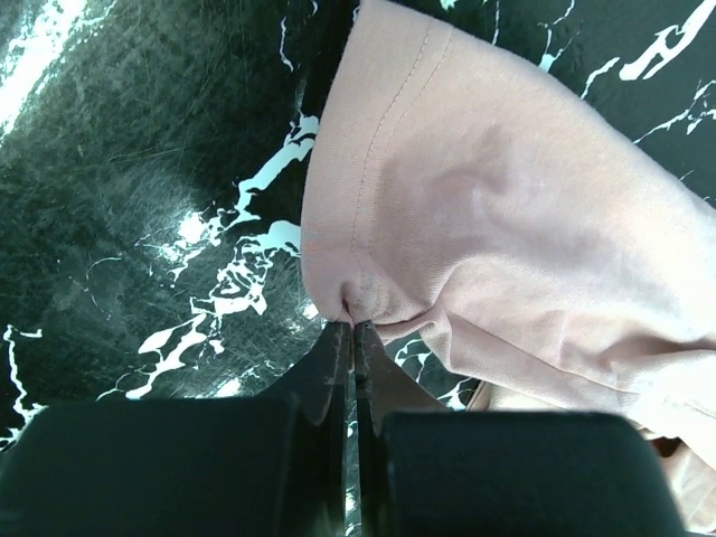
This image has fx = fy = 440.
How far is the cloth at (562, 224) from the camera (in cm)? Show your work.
True size ≈ 11.4 cm
Opposite edges: (475, 376), (616, 132)
Apparent size = sqrt((616 - 475)^2 + (376 - 132)^2) = 282 px
Depth = focal length * true size / apparent size = 440 * 11.4 / 282 = 17.8 cm
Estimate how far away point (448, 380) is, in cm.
22.7
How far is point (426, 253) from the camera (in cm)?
16.6
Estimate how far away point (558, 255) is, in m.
0.182
